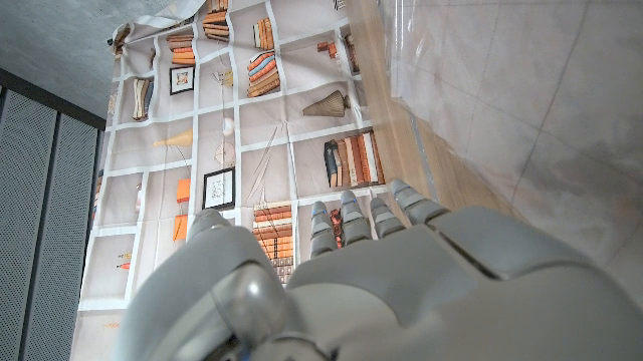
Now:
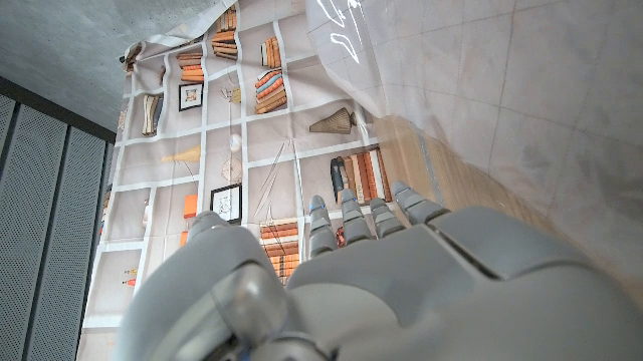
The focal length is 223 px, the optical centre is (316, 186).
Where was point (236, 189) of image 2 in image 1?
[229, 172]
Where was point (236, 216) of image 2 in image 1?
[229, 199]
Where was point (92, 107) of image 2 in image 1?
[82, 93]
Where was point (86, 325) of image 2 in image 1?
[82, 308]
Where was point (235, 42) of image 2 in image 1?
[227, 24]
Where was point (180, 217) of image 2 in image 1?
[173, 201]
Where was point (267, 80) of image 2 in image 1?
[260, 63]
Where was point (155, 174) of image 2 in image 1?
[147, 159]
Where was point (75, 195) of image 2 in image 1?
[68, 183]
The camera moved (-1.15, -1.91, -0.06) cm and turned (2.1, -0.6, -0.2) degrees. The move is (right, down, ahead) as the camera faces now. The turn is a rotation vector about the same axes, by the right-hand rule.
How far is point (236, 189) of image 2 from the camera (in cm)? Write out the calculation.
Same point in image 1: (229, 172)
Lens distortion: small
Without the rotation = (229, 172) rotated by (-2.1, 0.6, 0.2) degrees = (232, 180)
Disparity in y = 180 - 189 = -9 px, too small to triangulate
Estimated depth ≈ 64.0 cm
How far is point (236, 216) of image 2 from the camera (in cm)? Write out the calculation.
Same point in image 1: (229, 199)
Lens distortion: small
Without the rotation = (229, 199) rotated by (-2.1, 0.6, 0.2) degrees = (231, 207)
Disparity in y = 207 - 216 = -9 px, too small to triangulate
Estimated depth ≈ 61.3 cm
